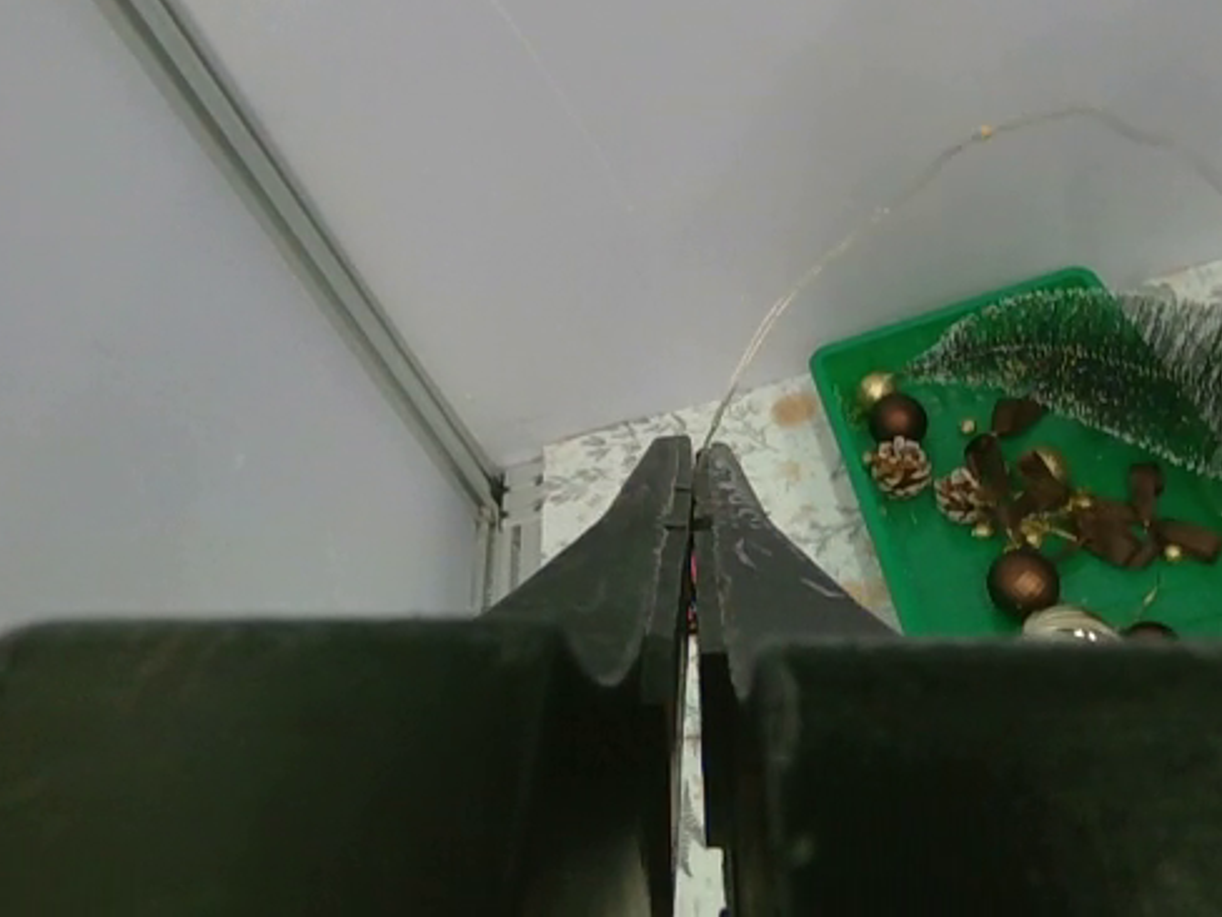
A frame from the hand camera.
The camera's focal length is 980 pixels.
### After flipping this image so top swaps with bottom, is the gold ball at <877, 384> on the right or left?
right

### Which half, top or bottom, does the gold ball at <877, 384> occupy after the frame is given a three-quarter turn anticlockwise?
bottom

